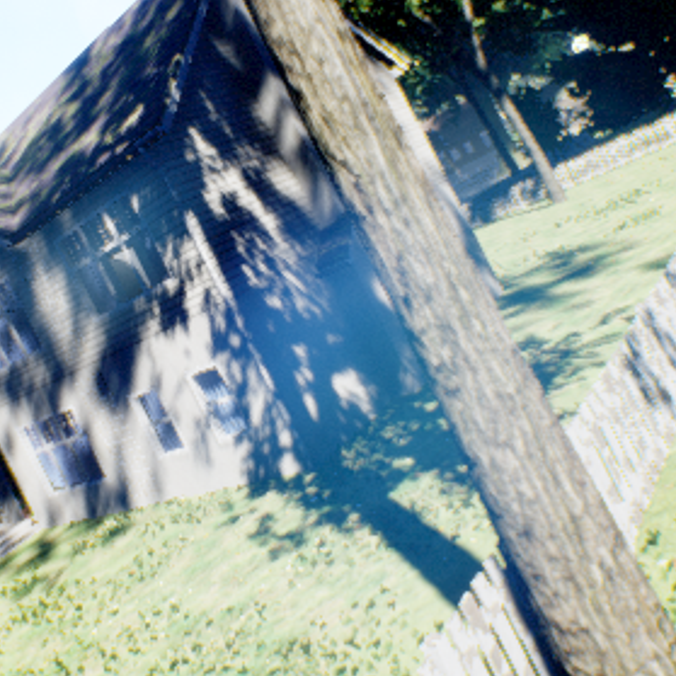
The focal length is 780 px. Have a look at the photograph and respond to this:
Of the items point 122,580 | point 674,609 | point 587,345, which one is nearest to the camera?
point 674,609

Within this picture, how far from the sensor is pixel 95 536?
17.2 meters

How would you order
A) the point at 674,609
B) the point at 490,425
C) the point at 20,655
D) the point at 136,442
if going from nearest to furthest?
the point at 490,425 < the point at 674,609 < the point at 20,655 < the point at 136,442

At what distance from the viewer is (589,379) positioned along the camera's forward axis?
1293cm

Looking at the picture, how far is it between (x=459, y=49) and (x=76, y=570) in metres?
29.6

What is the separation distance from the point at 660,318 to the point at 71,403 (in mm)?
12824

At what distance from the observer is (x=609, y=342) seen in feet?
46.7

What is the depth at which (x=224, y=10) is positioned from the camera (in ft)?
53.0

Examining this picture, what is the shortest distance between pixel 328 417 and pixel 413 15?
2686 cm

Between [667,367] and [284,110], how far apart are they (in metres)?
9.47

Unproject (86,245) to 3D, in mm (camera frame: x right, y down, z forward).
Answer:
(-5398, -1963, 15722)

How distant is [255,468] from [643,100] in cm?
4499

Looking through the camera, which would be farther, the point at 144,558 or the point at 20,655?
the point at 144,558

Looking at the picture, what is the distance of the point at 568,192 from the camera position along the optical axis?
39.6 meters

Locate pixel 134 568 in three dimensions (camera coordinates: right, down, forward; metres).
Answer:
(-3.74, 4.12, 13.92)

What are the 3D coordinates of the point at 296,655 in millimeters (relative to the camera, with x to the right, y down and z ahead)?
(-519, 3346, 8610)

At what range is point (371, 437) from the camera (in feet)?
49.6

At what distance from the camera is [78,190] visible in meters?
14.6

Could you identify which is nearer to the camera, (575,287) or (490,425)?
(490,425)

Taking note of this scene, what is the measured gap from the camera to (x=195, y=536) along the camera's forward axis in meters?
14.1

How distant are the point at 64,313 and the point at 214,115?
18.7 ft

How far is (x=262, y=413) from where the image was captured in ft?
49.1

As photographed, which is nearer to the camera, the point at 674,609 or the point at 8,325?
the point at 674,609
